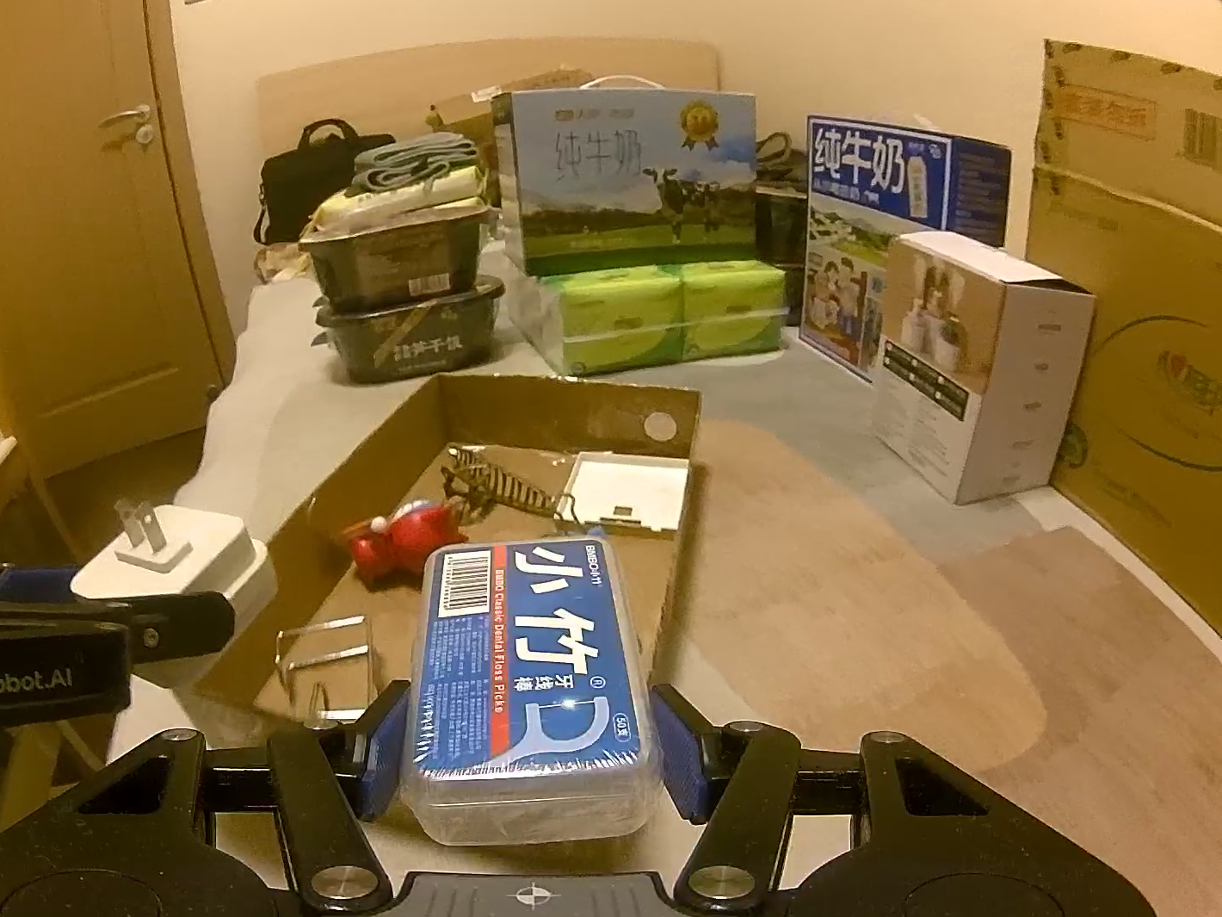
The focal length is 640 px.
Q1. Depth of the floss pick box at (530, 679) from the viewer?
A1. 12.7 cm

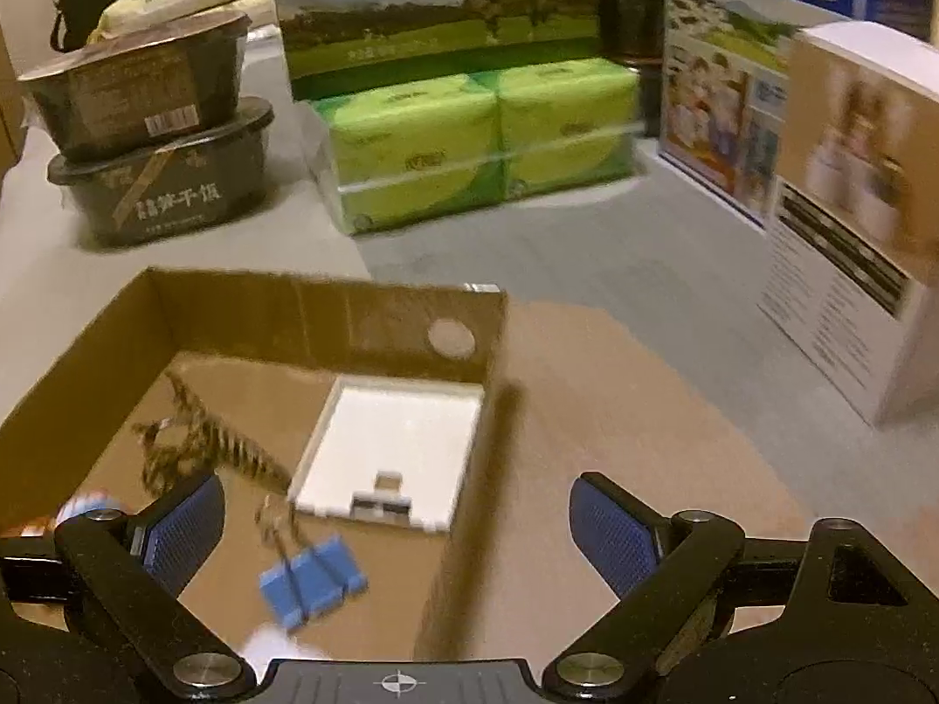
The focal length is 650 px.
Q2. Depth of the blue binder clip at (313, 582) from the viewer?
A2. 24.8 cm

